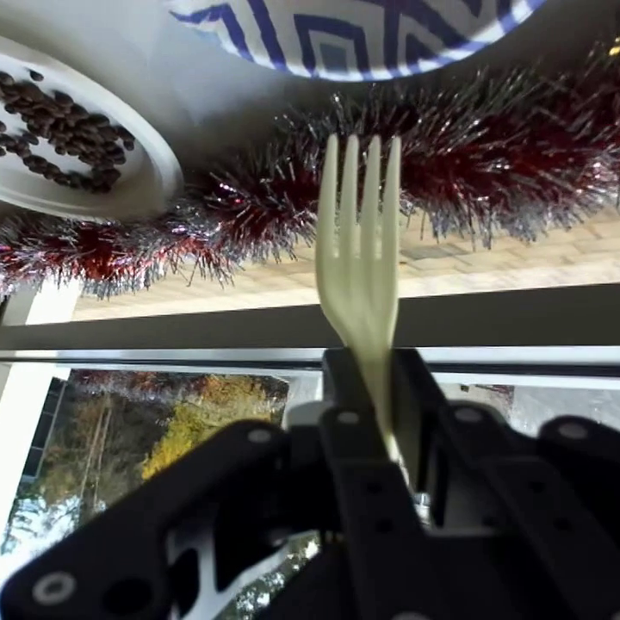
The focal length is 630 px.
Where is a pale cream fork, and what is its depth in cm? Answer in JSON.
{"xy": [359, 258], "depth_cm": 17.3}
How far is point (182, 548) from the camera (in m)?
0.095
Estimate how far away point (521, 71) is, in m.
0.268
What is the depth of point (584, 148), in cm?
25.0
